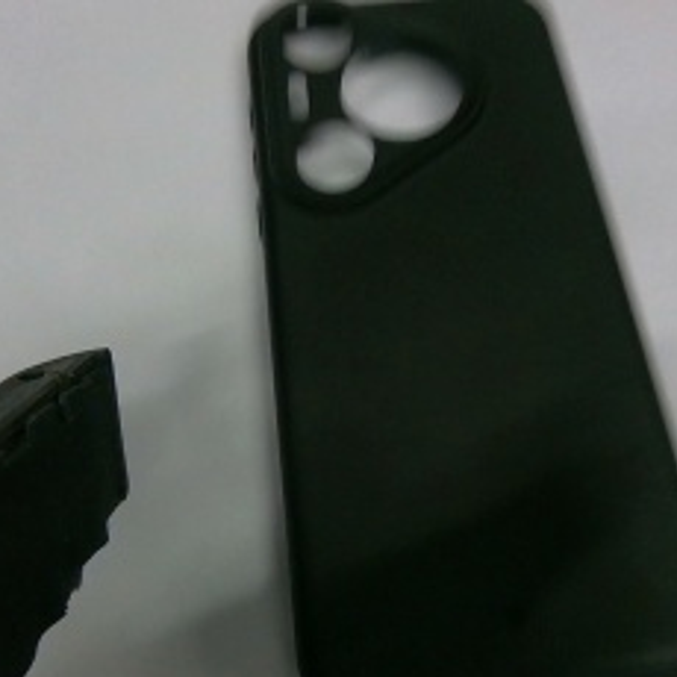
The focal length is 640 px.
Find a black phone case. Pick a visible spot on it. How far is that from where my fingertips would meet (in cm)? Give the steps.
Where the fingertips would meet: at (431, 396), depth ≈ 11.4 cm
Black phone case: at (498, 581), depth ≈ 11.7 cm
Ahead = object depth − fingertip depth = 11.7 − 11.4 = 0.3 cm
Right of the fingertips ≈ 1.3 cm
Down from the fingertips ≈ 3.4 cm
Straight-line distance = √(ahead² + right² + down²) = √(0.3² + 1.3² + 3.4²) = 3.7 cm
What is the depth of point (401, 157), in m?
0.143
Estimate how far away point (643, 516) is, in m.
0.121
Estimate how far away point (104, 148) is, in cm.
15.5
